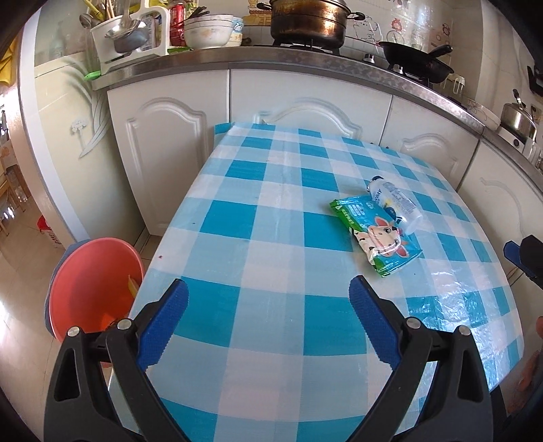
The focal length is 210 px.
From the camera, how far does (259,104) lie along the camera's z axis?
1.486ft

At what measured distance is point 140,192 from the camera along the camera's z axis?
665mm

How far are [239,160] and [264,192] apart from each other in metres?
0.097

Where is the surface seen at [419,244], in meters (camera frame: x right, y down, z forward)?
(0.208, 0.032, 0.231)

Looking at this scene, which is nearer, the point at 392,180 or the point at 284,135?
the point at 392,180

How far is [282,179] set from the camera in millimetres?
304

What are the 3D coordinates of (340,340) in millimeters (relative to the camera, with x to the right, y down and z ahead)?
(60, 98, 145)

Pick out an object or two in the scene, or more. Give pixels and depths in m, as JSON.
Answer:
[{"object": "flat green-and-blue snack wrapper", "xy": [375, 234], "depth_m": 0.217}, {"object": "small white plastic bottle", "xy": [395, 203], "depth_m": 0.235}, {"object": "table", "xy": [257, 245], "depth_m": 0.211}]

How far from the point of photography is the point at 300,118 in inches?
18.54

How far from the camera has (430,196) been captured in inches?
13.08

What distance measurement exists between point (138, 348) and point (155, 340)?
0.013 m

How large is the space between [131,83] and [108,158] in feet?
1.056

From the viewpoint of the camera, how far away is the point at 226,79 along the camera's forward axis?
40.7cm

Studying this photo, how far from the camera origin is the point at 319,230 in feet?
0.771

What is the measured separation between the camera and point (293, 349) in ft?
0.456

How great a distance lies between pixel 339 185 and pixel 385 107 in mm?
325

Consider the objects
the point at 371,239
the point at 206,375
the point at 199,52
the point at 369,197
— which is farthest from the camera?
the point at 199,52

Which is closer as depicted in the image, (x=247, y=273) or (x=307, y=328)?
(x=307, y=328)
